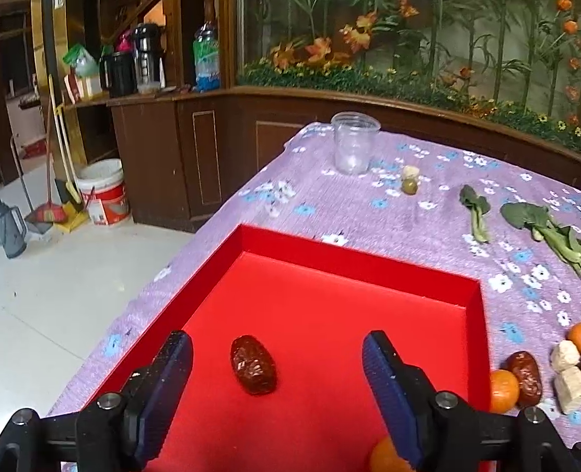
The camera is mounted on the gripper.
Q1. the depth at the surface at [232, 181]? (in cm)
A1. Maybe 161 cm.

Q2. the depth at the surface at [484, 93]? (in cm)
A2. Maybe 112 cm.

Q3. the depth at the surface at [48, 119]? (in cm)
A3. Maybe 148 cm.

Q4. the depth at the surface at [205, 101]? (in cm)
A4. Maybe 133 cm.

